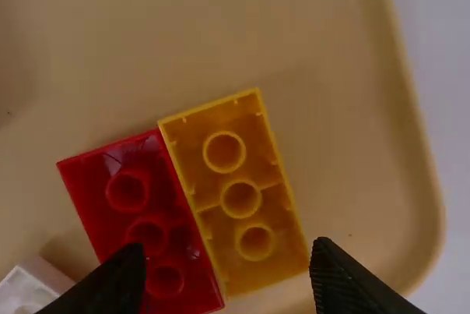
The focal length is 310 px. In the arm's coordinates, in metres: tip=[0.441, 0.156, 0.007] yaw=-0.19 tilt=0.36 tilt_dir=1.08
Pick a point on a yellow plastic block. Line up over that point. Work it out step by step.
Yellow plastic block: pixel (263, 269)
Where the gripper would land: (227, 249)
Offset right in the picture: about 0.012 m
Offset up in the picture: about -0.009 m
Picture right, in the arm's axes = (cos(yaw), sin(yaw)) = (cos(-0.19), sin(-0.19)) = (0.982, -0.189)
Picture up, in the arm's axes = (-sin(yaw), cos(yaw)) = (0.189, 0.982)
Move = offset right * picture right + offset up * picture up = 0.012 * (0.982, -0.189) + (-0.009) * (0.189, 0.982) = (0.010, -0.011) m
Target = tip + move = (0.441, 0.156) + (0.010, -0.011) = (0.451, 0.145) m
Distance to move = sqrt(0.010^2 + (-0.011)^2) = 0.015 m
Lined up to begin with (within 0.02 m)? 0.015 < 0.02, so yes
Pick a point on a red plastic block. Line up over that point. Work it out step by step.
Red plastic block: pixel (145, 206)
Where the gripper would land: (227, 249)
Offset right in the picture: about -0.026 m
Offset up in the picture: about 0.015 m
Picture right, in the arm's axes = (cos(yaw), sin(yaw)) = (cos(-0.19), sin(-0.19)) = (0.982, -0.189)
Picture up, in the arm's axes = (-sin(yaw), cos(yaw)) = (0.189, 0.982)
Move = offset right * picture right + offset up * picture up = -0.026 * (0.982, -0.189) + 0.015 * (0.189, 0.982) = (-0.023, 0.020) m
Target = tip + move = (0.441, 0.156) + (-0.023, 0.020) = (0.418, 0.176) m
Distance to move = sqrt((-0.023)^2 + 0.020^2) = 0.030 m
Lined up to begin with (within 0.02 m)? 0.030 >= 0.02, so no
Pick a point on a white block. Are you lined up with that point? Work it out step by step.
White block: pixel (18, 296)
Where the gripper would land: (227, 249)
Offset right in the picture: about -0.075 m
Offset up in the picture: about -0.021 m
Picture right, in the arm's axes = (cos(yaw), sin(yaw)) = (cos(-0.19), sin(-0.19)) = (0.982, -0.189)
Picture up, in the arm's axes = (-sin(yaw), cos(yaw)) = (0.189, 0.982)
Move = offset right * picture right + offset up * picture up = -0.075 * (0.982, -0.189) + (-0.021) * (0.189, 0.982) = (-0.078, -0.006) m
Target = tip + move = (0.441, 0.156) + (-0.078, -0.006) = (0.363, 0.150) m
Distance to move = sqrt((-0.078)^2 + (-0.006)^2) = 0.078 m
Lined up (within 0.02 m)? 0.078 >= 0.02, so no
